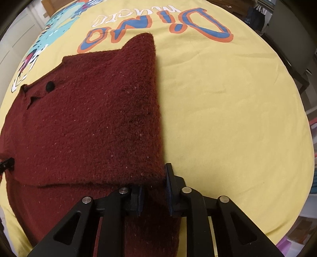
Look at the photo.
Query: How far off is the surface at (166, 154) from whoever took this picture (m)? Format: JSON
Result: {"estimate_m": 0.12}
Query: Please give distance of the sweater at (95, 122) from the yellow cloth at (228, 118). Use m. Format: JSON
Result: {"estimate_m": 0.15}
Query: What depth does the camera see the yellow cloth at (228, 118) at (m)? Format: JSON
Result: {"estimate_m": 0.13}
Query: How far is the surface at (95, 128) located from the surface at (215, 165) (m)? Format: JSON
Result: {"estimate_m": 0.13}
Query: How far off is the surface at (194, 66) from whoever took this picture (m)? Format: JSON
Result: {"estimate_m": 0.14}
